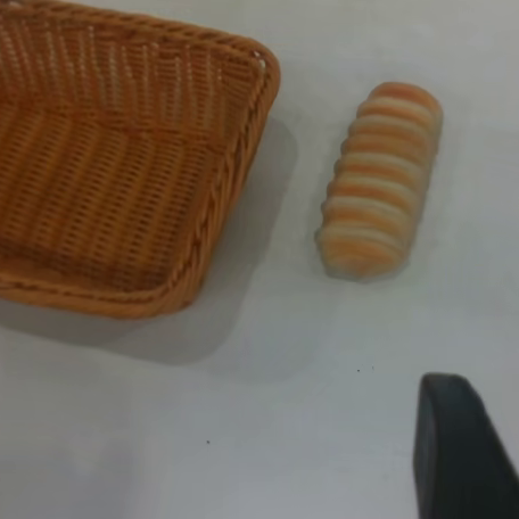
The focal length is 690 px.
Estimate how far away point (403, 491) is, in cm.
40.7
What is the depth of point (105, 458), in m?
0.438
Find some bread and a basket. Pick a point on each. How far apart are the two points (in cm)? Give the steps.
Bread: pixel (379, 178), depth ≈ 45.1 cm
Basket: pixel (242, 143), depth ≈ 42.9 cm
Difference across the image ≈ 9.0 cm
Depth difference = 45.1 − 42.9 = 2.2 cm
Straight-line distance = √(difference across the image² + depth difference²) = √(9.0² + 2.2²) = 9.3 cm
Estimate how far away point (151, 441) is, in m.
0.439
